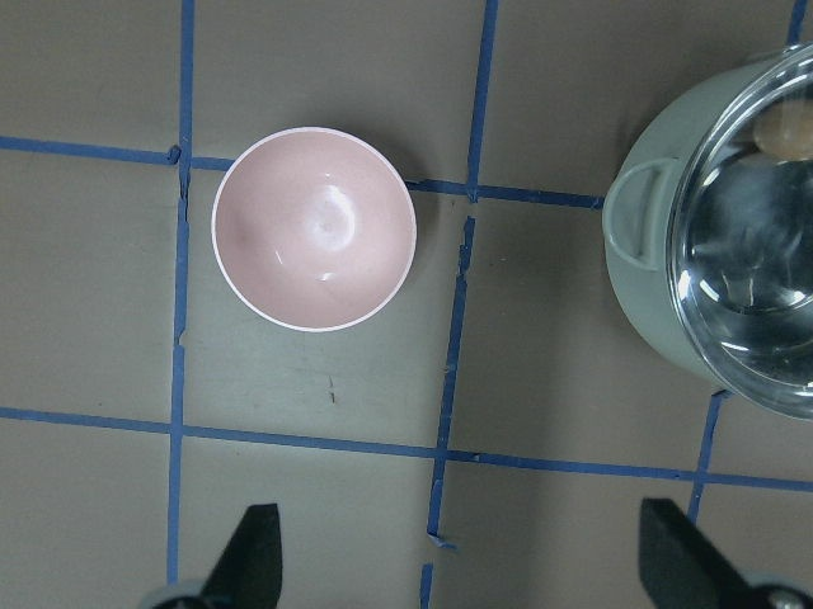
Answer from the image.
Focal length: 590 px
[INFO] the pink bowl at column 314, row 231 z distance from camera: 19.3 inches
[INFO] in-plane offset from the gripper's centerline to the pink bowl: left by 3.6 inches and up by 3.3 inches
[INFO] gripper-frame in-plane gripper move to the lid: right by 9.5 inches and up by 3.6 inches
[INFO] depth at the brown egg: 16.3 inches
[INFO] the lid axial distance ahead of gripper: 11.8 inches
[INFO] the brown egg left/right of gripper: right
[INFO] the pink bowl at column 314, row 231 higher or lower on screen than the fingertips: higher
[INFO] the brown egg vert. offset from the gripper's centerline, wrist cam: up by 6.2 inches
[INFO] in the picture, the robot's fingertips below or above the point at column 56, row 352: below
